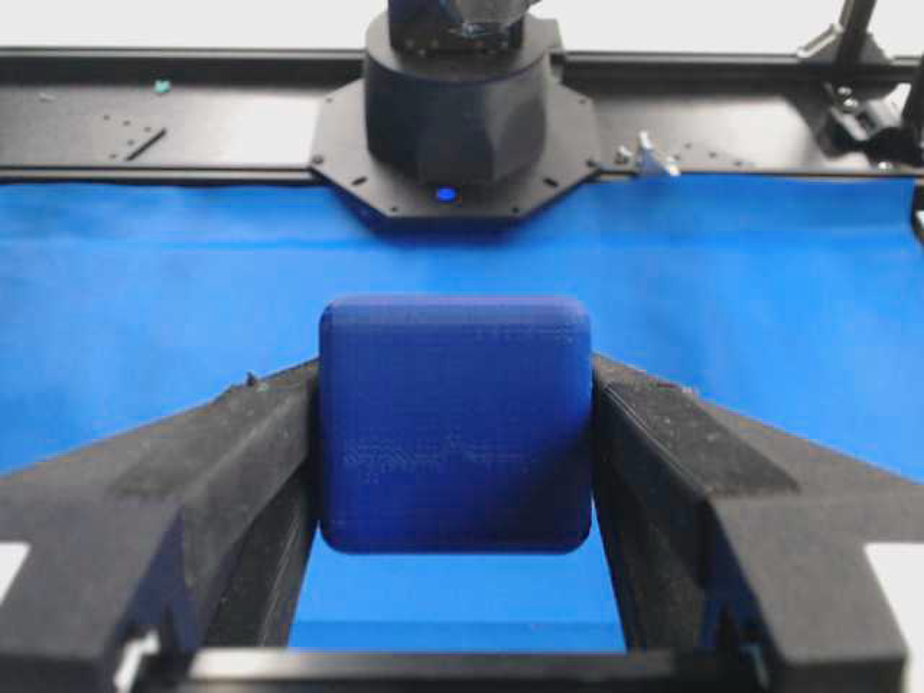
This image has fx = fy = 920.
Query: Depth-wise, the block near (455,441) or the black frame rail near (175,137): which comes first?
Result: The block, by the look of it.
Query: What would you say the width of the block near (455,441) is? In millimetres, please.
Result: Around 42 millimeters across.
